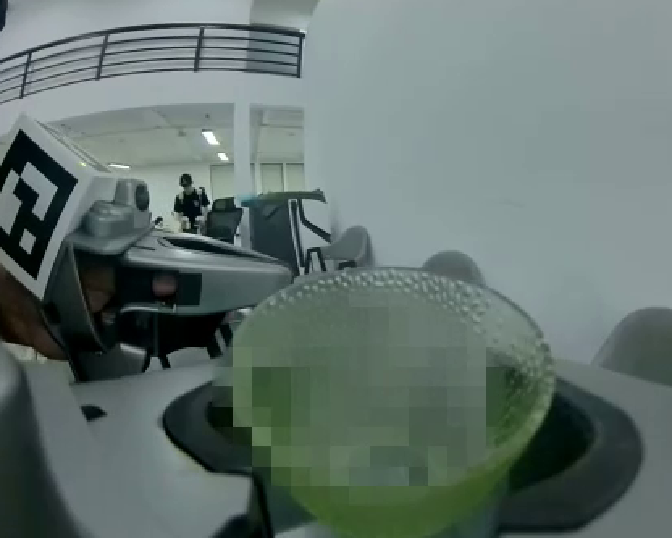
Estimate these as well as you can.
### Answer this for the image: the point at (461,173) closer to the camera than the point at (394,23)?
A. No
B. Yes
B

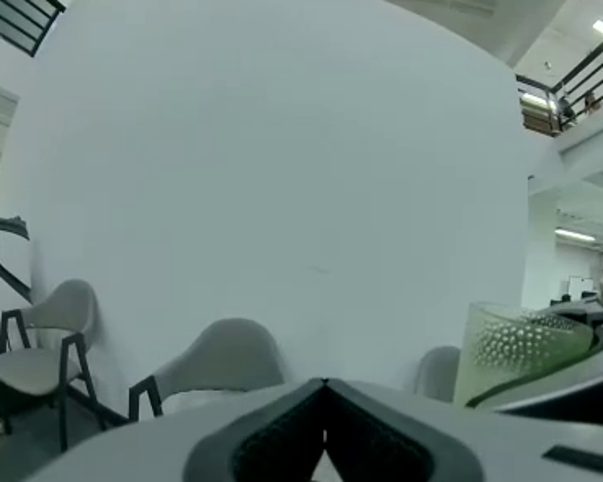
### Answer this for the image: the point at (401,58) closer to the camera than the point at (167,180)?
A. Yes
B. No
A

